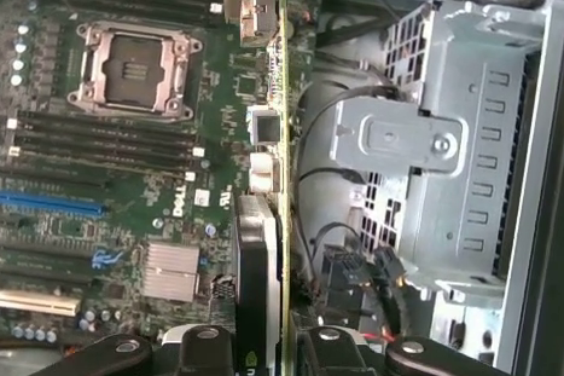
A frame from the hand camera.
The estimated width of the silver bracket at pixel (382, 137) is 48 millimetres.
A ruler laid along the silver bracket at pixel (382, 137) would read about 86 millimetres.
